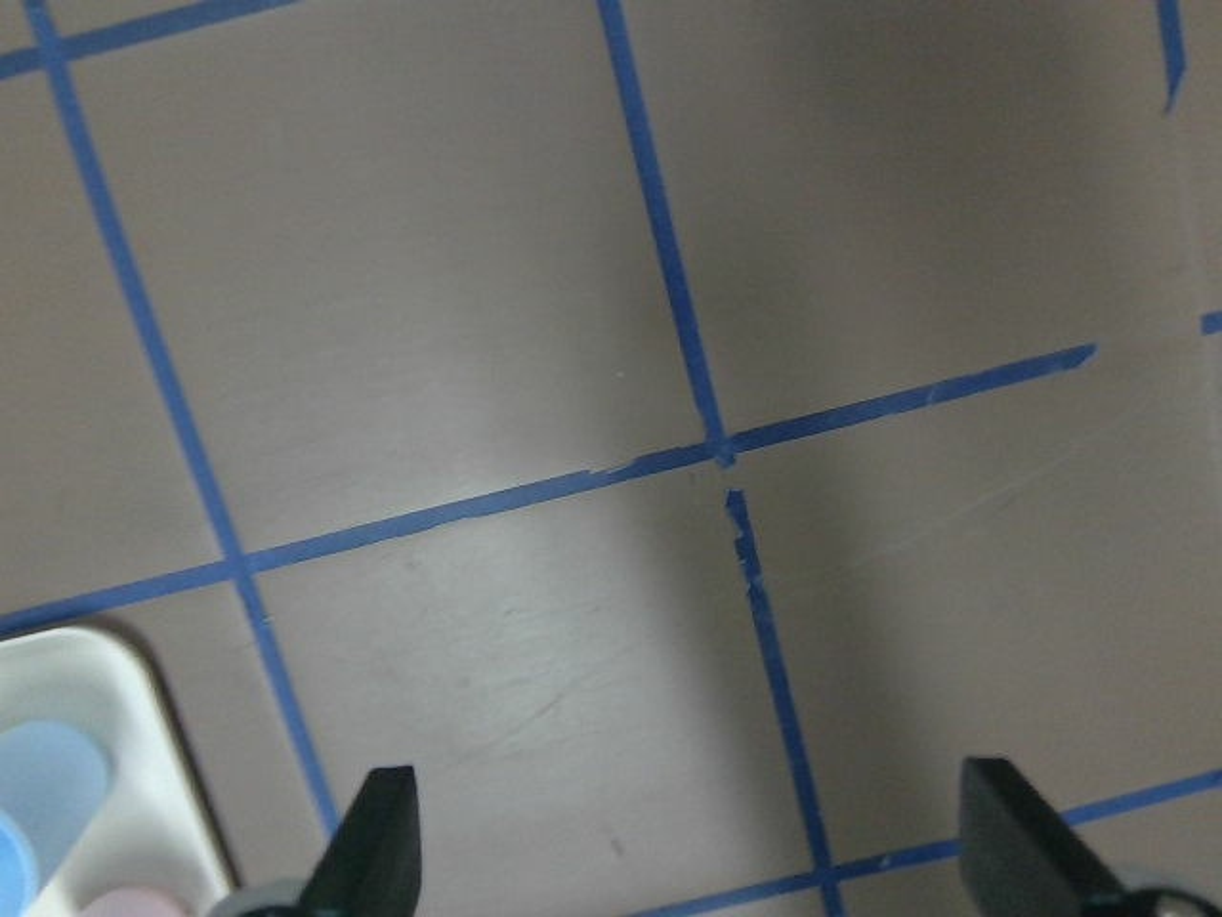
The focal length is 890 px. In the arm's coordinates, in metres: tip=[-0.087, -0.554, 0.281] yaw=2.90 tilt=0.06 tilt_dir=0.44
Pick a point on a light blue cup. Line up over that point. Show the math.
Light blue cup: pixel (52, 768)
Going straight down, the gripper lands at: (670, 489)
Gap right in the picture: about -0.312 m
Gap up in the picture: about -0.130 m
Picture right, in the arm's axes = (cos(yaw), sin(yaw)) = (cos(2.90), sin(2.90)) = (-0.971, 0.239)
Picture up, in the arm's axes = (-sin(yaw), cos(yaw)) = (-0.239, -0.971)
Move = gap right * picture right + gap up * picture up = -0.312 * (-0.971, 0.239) + (-0.130) * (-0.239, -0.971) = (0.334, 0.052) m
New position = tip + move = (-0.087, -0.554) + (0.334, 0.052) = (0.247, -0.502) m
Length of the move = sqrt(0.334^2 + 0.052^2) = 0.338 m
Lined up before the move (within 0.02 m)? 0.338 >= 0.02, so no
